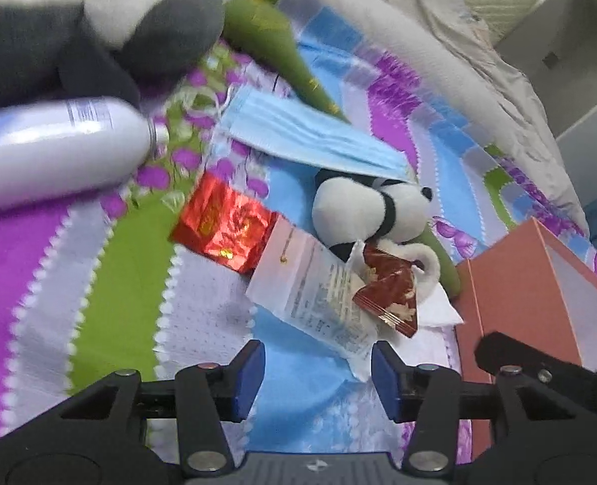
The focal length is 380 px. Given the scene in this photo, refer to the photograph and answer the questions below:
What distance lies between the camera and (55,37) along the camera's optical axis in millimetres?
194

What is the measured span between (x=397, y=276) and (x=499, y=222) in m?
0.369

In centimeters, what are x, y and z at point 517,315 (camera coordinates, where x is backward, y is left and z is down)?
(-29.0, -19.4, 6.3)

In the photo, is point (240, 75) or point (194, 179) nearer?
point (194, 179)

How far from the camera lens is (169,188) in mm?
265

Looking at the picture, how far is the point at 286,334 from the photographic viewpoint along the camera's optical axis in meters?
0.249

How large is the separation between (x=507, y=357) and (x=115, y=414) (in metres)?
0.158

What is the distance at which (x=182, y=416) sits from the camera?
7.2cm

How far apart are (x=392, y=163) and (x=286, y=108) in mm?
117

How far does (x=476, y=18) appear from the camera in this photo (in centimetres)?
104.5

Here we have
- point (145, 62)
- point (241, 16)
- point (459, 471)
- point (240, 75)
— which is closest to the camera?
point (459, 471)

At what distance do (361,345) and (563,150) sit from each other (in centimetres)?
207.1

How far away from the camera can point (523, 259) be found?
0.307m

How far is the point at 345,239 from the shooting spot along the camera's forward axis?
0.968 ft

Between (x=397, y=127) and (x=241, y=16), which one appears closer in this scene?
(x=241, y=16)

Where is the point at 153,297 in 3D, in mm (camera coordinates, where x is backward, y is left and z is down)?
(-218, 89, 33)

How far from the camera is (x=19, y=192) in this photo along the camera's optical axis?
0.180m

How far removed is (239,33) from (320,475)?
460 millimetres

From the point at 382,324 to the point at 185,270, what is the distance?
145 millimetres

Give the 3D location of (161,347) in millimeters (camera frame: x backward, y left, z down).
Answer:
(-200, 79, 59)

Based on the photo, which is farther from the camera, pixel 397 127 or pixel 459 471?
pixel 397 127

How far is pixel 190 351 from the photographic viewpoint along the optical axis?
0.684 feet

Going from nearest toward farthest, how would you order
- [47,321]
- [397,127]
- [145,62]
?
[47,321] < [145,62] < [397,127]
